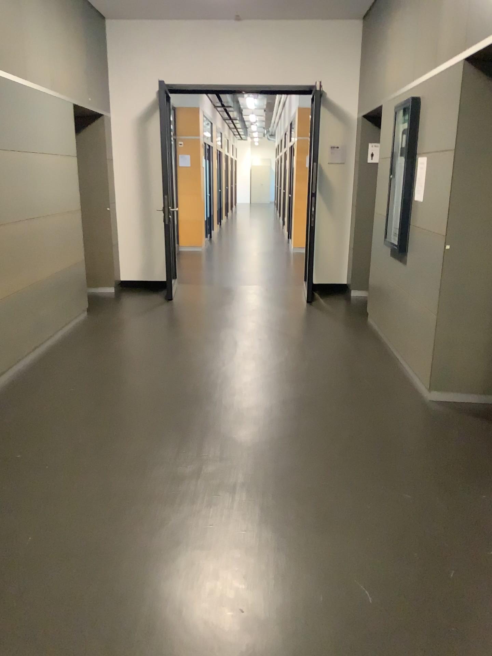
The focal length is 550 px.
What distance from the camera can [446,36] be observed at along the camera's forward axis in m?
3.25

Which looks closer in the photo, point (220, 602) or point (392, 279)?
point (220, 602)

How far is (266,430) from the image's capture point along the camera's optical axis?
10.5ft

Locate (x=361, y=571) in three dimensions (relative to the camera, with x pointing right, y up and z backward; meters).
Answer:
(0.43, -0.93, -2.07)

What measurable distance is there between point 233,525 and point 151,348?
2.51 meters

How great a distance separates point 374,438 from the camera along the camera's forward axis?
3.11 m

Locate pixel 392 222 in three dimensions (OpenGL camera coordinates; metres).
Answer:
(1.19, 0.84, -4.47)

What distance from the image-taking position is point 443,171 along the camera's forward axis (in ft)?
11.1

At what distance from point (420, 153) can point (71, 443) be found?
9.80ft

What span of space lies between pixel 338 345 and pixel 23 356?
2.58 m

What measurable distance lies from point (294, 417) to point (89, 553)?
156 cm

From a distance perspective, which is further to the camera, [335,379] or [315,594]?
[335,379]

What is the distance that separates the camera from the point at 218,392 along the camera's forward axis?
3.75m

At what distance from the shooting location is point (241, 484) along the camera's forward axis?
2635 mm

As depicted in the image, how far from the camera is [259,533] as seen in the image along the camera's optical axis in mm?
2283

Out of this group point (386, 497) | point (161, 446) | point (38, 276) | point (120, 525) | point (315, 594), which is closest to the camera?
point (315, 594)

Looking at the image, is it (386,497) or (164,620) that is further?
(386,497)

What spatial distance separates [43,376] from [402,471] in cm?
263

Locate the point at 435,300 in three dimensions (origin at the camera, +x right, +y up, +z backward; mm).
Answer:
(1192, 166, -3447)

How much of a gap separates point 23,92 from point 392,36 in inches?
119

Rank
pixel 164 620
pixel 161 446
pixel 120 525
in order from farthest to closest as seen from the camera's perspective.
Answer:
pixel 161 446
pixel 120 525
pixel 164 620

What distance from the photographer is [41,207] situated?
443 centimetres

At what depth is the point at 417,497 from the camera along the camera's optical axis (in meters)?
2.54
